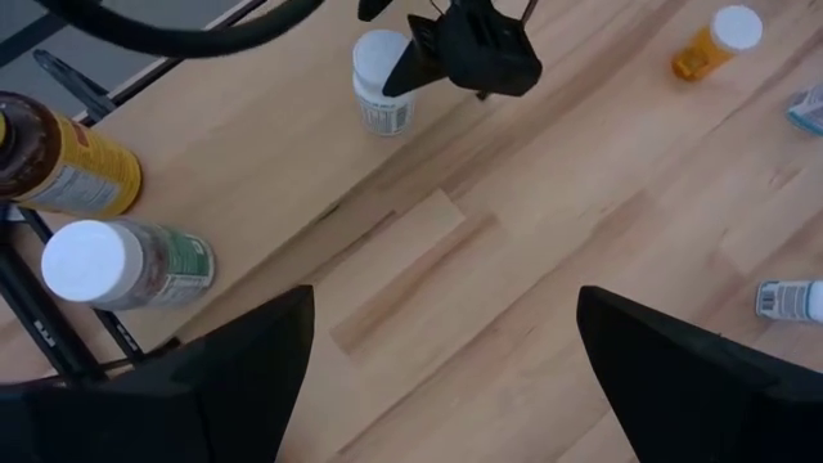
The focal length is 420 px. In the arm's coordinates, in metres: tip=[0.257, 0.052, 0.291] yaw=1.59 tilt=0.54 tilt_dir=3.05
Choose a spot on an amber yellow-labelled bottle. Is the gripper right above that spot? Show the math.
Amber yellow-labelled bottle: at (729, 36)
Where the gripper would land: (406, 313)
Error right in the image ≈ 0.301 m
Error up in the image ≈ 0.252 m
Image right, in the arm's axes = (cos(yaw), sin(yaw)) = (cos(1.59), sin(1.59)) = (-0.019, 1.000)
Image up, in the arm's axes = (-sin(yaw), cos(yaw)) = (-1.000, -0.019)
Move = error right × image right + error up × image up = 0.301 × (-0.019, 1.000) + 0.252 × (-1.000, -0.019) = (-0.258, 0.296) m
New position = tip + move = (0.257, 0.052) + (-0.258, 0.296) = (-0.001, 0.348) m
Length of the move = √((-0.258)² + 0.296²) = 0.393 m
Lined up (within 0.02 m)? 0.393 ≥ 0.02, so no
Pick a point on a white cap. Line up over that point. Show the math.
White cap: at (93, 255)
Where the gripper would land: (406, 313)
Error right in the image ≈ -0.195 m
Error up in the image ≈ 0.035 m
Image right, in the arm's axes = (cos(yaw), sin(yaw)) = (cos(1.59), sin(1.59)) = (-0.019, 1.000)
Image up, in the arm's axes = (-sin(yaw), cos(yaw)) = (-1.000, -0.019)
Move = error right × image right + error up × image up = -0.195 × (-0.019, 1.000) + 0.035 × (-1.000, -0.019) = (-0.031, -0.196) m
New position = tip + move = (0.257, 0.052) + (-0.031, -0.196) = (0.226, -0.144) m
Length of the move = √((-0.031)² + (-0.196)²) = 0.198 m
Lined up already (within 0.02 m)? 0.198 ≥ 0.02, so no
